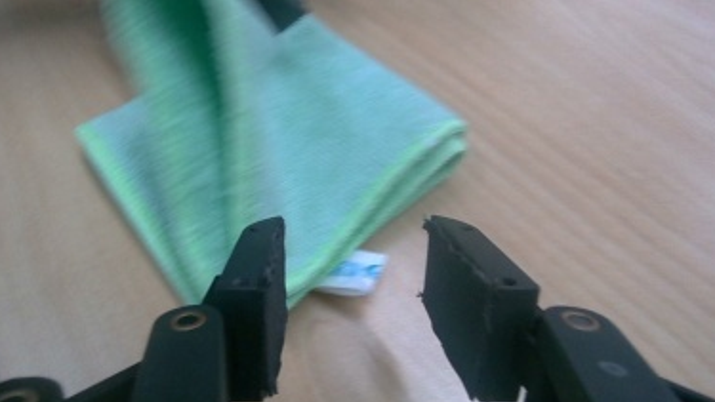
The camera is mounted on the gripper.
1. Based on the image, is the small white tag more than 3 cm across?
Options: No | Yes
No
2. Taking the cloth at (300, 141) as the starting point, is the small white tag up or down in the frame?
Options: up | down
down
